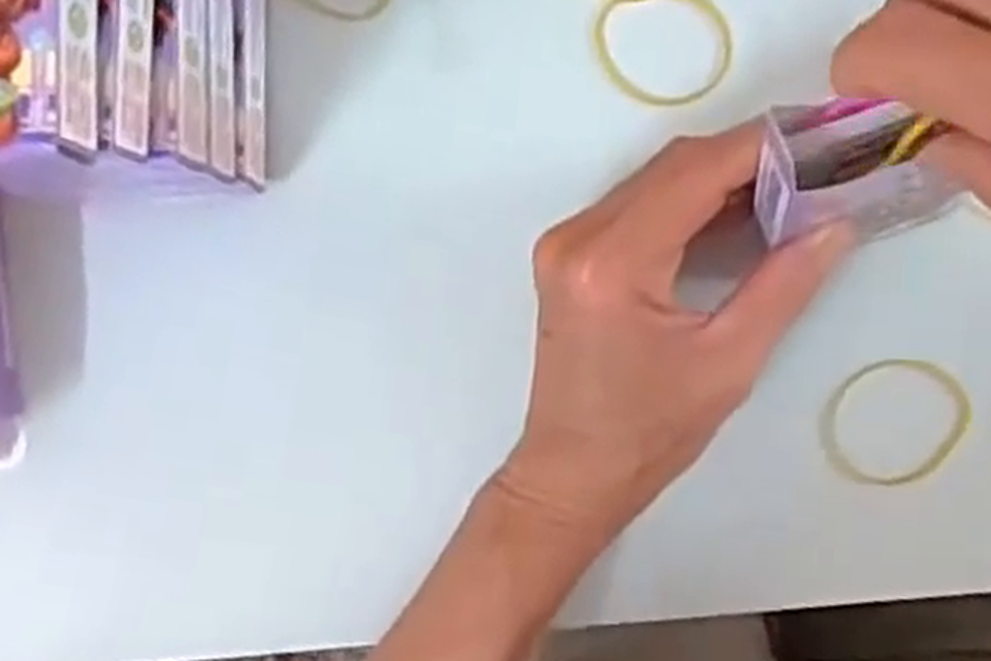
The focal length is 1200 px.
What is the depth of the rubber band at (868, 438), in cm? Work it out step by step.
Endpoints: (819, 420), (971, 420)
Actual size ~ 5.1 cm
Size in pixels = 971 - 819 = 152 px
Depth = focal length * actual size / size in pixels = 1200 * 5.1 / 152 = 40.3 cm
